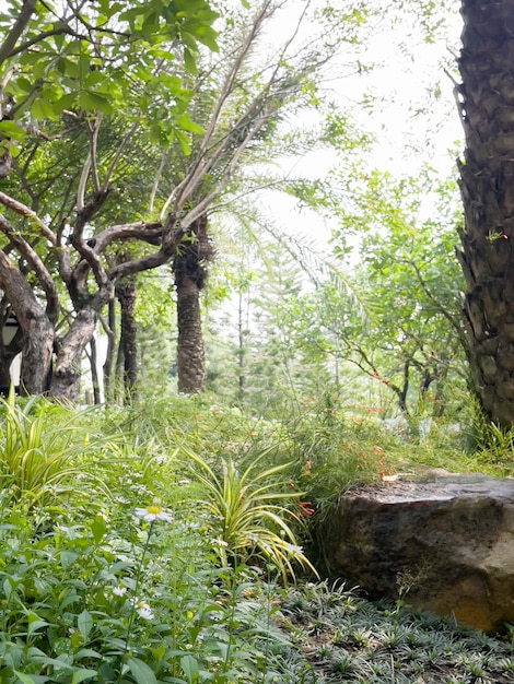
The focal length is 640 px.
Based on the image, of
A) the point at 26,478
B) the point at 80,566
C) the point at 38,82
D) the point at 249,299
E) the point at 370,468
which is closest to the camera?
the point at 80,566

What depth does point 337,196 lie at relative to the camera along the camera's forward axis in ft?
33.7

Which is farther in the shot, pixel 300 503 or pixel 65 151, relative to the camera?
pixel 65 151

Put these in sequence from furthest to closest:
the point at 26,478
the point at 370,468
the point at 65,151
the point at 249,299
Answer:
the point at 249,299 → the point at 65,151 → the point at 370,468 → the point at 26,478

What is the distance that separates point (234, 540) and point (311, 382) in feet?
6.39

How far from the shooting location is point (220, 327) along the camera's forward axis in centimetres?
1831

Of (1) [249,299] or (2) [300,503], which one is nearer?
(2) [300,503]

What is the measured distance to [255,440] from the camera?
399 centimetres

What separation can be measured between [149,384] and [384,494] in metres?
2.69

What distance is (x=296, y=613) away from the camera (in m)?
2.79

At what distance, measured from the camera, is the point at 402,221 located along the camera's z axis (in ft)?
31.0

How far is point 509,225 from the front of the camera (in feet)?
13.7

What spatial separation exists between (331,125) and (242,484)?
26.3ft

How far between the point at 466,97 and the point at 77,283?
4.95 meters

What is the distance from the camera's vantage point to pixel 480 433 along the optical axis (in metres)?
4.32

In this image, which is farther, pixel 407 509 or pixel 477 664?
pixel 407 509

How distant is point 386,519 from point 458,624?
553 mm

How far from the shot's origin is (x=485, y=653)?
258 cm

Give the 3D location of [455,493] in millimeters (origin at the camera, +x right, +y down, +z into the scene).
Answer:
(984, 751, 3186)

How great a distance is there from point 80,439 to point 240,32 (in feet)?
23.0

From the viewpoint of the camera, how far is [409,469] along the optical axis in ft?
12.7

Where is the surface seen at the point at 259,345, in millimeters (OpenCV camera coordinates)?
(71, 99, 16656)

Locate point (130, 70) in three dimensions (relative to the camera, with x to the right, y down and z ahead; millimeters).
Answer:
(-567, -1219, 2883)
